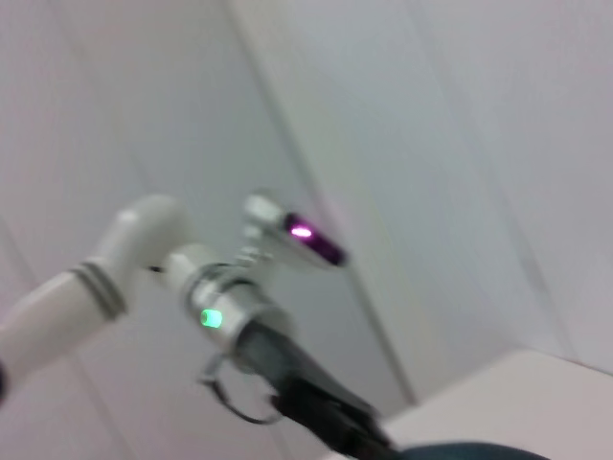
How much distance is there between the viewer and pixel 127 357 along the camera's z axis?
1.465 m

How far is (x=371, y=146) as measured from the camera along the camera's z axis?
103.7 centimetres

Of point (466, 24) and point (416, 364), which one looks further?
point (416, 364)

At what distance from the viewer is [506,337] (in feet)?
2.998

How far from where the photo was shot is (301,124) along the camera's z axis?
135.1cm

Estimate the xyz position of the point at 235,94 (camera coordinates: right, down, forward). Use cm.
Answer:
(-19.2, -34.0, 143.6)

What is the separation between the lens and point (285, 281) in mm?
1513

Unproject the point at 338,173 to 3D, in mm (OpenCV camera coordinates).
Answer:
(57, -128, 1277)

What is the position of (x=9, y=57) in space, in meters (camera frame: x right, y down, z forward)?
(-0.692, -0.397, 1.334)

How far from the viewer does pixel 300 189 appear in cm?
149.4

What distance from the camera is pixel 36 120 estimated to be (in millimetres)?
1358

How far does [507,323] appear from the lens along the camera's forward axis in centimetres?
89.1

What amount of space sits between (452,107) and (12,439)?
4.383ft

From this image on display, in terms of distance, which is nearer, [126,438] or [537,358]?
[537,358]

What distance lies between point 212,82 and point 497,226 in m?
0.885

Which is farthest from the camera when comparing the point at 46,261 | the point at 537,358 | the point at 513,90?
the point at 46,261

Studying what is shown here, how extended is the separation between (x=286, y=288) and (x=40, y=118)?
716 mm

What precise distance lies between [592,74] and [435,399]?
49.3 cm

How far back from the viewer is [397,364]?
5.224 ft

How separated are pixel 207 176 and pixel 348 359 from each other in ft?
2.009

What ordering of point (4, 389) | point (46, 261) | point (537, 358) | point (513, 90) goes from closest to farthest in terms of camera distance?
point (4, 389), point (513, 90), point (537, 358), point (46, 261)

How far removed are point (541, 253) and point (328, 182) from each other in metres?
0.723

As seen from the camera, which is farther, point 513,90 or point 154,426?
point 154,426
